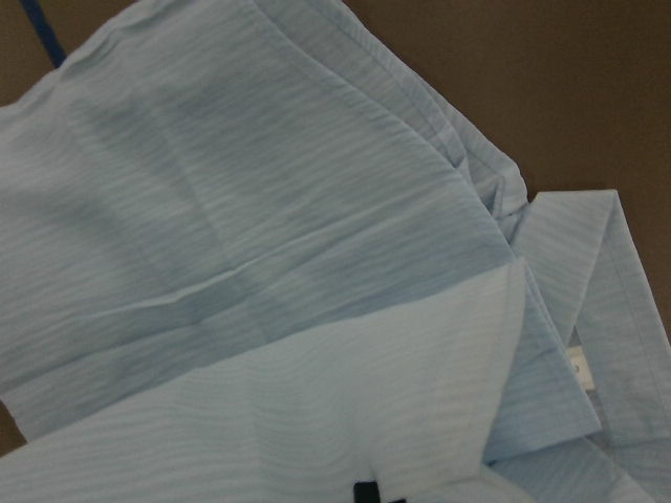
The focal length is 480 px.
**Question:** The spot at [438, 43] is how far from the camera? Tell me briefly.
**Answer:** The estimated depth of the spot at [438, 43] from the camera is 24.5 cm.

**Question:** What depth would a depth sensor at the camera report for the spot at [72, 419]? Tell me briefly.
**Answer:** From the viewpoint of this photo, the spot at [72, 419] is 31.3 cm away.

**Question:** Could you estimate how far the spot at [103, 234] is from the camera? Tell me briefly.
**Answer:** From where the picture was taken, the spot at [103, 234] is about 29.0 cm away.

